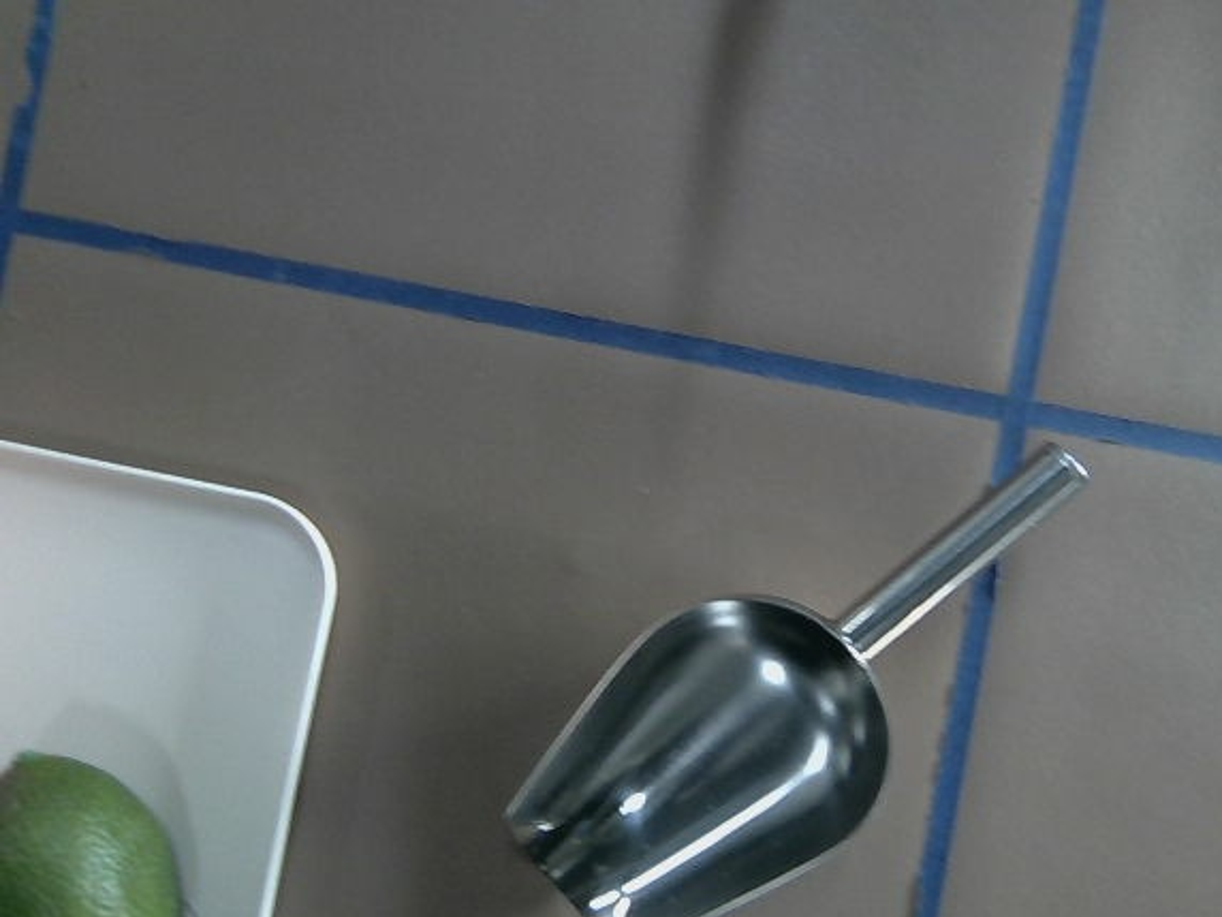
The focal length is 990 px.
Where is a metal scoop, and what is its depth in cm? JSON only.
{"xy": [718, 759], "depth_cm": 34.9}
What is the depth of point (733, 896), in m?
0.352
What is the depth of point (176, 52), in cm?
38.9
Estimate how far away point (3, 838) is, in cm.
33.2
